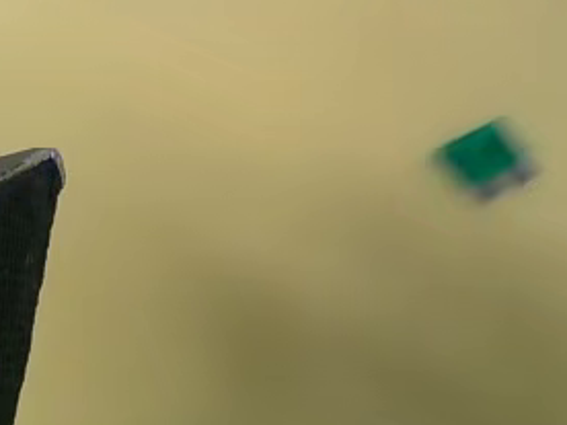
In camera coordinates, the green fuse seen at (489,157) has a depth of 8 in.
Measured point to point, pixel (528,159) and pixel (436,208) are 1 in apart.
Pixel (436,208) lies at roughly 7 in from the camera.
The depth of pixel (461,171) is 8 in.
From the lens, pixel (418,138) is about 8 in away.
The z-distance from the camera to pixel (528,159) is 8 in.
